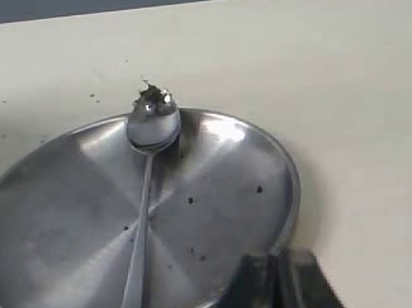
which of the spoon near (145, 199) and pixel (319, 303) does the camera see from farther away
[A] pixel (319, 303) [B] the spoon near (145, 199)
Answer: [B]
Tell me how far into the scene pixel (85, 23) sits, measured from the camera.
[A] 688 mm [B] 483 mm
Answer: [A]
Which would the camera see as farther away: pixel (73, 34) or pixel (239, 114)?
[A] pixel (239, 114) [B] pixel (73, 34)
Answer: [B]
distance from camera to pixel (47, 225)?
[A] 850 mm [B] 1723 mm [C] 420 mm
Answer: [C]
Estimate how far from the lens pixel (233, 107) is.
[A] 138 mm [B] 989 mm [C] 267 mm [D] 514 mm
Answer: [D]
what is distance of pixel (75, 115) to the camera
[A] 539 mm [B] 823 mm
Answer: [A]
